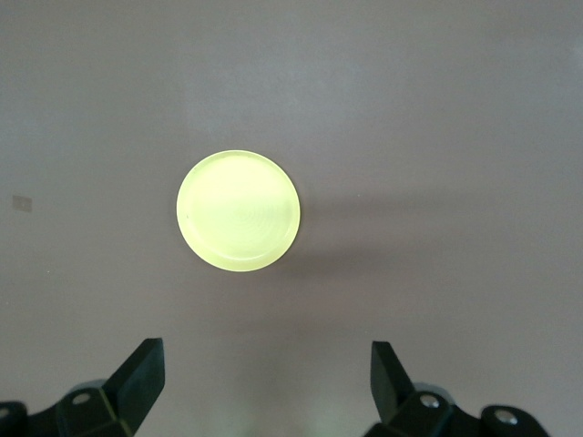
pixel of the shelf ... No shelf visible
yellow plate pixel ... (240, 223)
